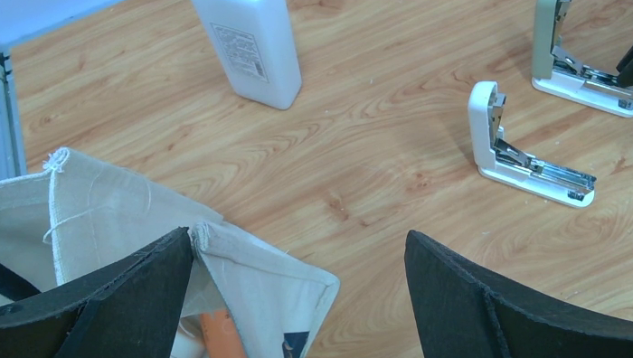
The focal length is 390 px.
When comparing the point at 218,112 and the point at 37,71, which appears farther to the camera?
the point at 37,71

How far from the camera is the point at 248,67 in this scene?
39.9 cm

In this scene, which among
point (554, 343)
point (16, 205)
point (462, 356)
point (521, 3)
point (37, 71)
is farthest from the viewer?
point (37, 71)

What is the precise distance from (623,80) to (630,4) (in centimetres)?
16.1

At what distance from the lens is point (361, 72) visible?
1.540 feet

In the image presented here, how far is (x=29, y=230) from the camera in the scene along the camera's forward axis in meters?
0.176

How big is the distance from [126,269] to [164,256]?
0.69 inches

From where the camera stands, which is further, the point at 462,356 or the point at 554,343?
the point at 462,356

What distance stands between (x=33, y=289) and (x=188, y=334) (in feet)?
0.543

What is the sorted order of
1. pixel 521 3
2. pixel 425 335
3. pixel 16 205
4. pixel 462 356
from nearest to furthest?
pixel 462 356 < pixel 425 335 < pixel 16 205 < pixel 521 3

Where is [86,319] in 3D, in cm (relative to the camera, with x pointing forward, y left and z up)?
(7.2, 4.4, -2.7)

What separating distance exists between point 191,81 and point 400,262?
33.2cm

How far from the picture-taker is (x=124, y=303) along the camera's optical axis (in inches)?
3.46

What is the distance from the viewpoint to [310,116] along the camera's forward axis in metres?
0.453

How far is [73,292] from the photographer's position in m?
0.082

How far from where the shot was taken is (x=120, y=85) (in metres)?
0.498

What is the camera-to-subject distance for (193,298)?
154 mm

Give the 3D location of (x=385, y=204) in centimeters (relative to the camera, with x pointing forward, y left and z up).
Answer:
(40.3, -7.0, -2.7)

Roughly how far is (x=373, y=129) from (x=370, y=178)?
59 mm

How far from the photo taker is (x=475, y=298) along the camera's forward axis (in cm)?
9.2

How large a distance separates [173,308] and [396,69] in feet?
1.341

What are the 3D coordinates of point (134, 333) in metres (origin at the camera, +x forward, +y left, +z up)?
(0.093, 0.045, -0.038)

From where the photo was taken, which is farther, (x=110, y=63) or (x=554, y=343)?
(x=110, y=63)
